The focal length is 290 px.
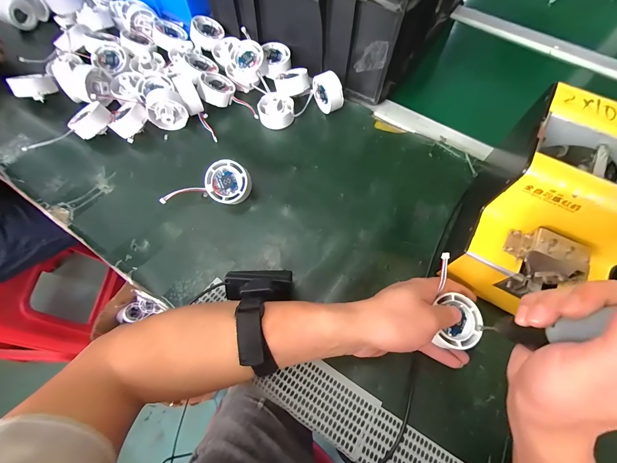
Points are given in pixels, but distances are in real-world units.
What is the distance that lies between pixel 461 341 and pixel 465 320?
0.02m

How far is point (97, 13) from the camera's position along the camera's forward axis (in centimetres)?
55.1

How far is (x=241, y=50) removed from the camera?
44.3cm

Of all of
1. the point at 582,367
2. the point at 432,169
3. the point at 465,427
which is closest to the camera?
the point at 582,367

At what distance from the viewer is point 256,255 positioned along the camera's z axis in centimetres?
35.7

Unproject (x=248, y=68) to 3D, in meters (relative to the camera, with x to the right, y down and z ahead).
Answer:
(-0.093, -0.253, 0.444)

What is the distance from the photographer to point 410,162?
1.392 ft

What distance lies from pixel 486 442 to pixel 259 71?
53.8 cm

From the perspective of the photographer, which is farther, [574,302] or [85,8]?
[85,8]

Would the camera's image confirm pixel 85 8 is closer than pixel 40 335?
Yes

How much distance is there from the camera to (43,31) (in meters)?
0.57

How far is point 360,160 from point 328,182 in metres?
0.07

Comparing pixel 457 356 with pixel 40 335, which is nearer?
pixel 457 356

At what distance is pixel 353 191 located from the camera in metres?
0.40

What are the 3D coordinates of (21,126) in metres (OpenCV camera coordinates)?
(-0.517, -0.189, 0.516)

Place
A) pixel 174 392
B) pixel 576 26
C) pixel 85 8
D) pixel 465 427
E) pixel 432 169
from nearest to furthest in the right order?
pixel 174 392 → pixel 465 427 → pixel 432 169 → pixel 85 8 → pixel 576 26

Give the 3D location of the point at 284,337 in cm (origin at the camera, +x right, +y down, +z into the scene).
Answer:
(-2.0, 9.1, 24.6)

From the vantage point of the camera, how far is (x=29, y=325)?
754 mm

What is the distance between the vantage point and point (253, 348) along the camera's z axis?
0.798 ft

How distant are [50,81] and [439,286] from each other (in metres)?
0.63

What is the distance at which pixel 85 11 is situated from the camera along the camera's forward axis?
0.55m

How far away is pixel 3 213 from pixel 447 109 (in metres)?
1.20

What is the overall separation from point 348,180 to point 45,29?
68.6cm
